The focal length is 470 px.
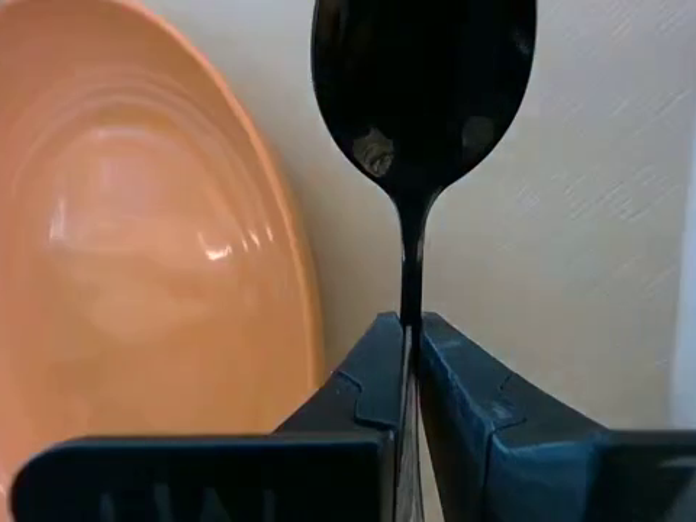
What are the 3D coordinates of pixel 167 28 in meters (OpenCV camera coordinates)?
(-0.059, -0.077, 0.157)

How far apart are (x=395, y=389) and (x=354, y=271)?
9.5 cm

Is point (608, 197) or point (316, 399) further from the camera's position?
point (608, 197)

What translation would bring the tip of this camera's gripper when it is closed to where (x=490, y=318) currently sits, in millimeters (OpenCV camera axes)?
(27, -1, 34)

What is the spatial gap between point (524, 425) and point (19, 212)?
10.19 inches

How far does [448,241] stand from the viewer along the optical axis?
0.477 ft

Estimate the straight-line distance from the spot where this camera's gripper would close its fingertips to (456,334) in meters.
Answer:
0.018

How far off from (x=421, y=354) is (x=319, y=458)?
60 mm

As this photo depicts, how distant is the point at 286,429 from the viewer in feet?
0.190

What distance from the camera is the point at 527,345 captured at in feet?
0.454

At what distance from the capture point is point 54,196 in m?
0.228

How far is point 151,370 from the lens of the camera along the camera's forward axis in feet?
0.687

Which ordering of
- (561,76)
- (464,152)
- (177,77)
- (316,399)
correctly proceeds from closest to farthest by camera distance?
(316,399) < (464,152) < (561,76) < (177,77)

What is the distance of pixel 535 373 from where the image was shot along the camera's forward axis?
13.8 cm

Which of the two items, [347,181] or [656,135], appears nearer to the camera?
[656,135]

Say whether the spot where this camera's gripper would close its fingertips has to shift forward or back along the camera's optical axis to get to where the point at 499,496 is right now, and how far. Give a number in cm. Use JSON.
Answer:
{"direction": "back", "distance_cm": 5.1}

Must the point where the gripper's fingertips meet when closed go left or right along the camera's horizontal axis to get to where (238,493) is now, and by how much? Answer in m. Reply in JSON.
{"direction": "left", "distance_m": 0.025}

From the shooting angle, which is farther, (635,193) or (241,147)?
(241,147)

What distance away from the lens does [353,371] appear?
0.245 ft

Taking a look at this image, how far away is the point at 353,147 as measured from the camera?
9.6cm

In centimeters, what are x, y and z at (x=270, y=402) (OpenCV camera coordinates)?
(-2.9, 5.3, 17.8)

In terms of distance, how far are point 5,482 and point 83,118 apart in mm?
176

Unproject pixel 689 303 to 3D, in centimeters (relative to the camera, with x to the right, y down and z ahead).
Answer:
(8.9, 1.1, 11.7)

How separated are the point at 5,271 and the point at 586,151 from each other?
0.878 feet

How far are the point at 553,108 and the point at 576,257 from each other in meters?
0.042

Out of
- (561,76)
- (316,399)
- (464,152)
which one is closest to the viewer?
(316,399)

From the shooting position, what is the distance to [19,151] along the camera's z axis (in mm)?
229
